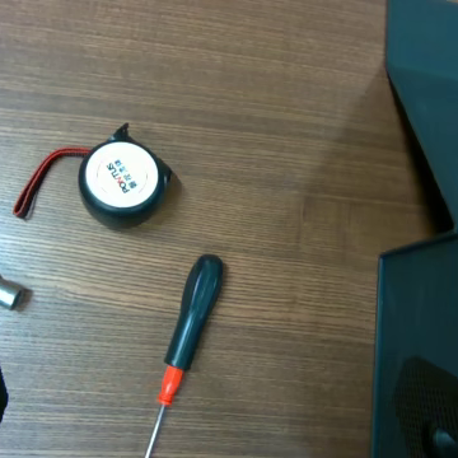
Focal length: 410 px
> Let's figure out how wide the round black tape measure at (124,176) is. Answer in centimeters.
5.3 cm
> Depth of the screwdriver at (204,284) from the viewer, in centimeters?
26.8 cm
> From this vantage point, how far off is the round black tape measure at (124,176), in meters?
0.256 m
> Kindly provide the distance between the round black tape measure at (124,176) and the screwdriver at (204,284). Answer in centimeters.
8.5 cm
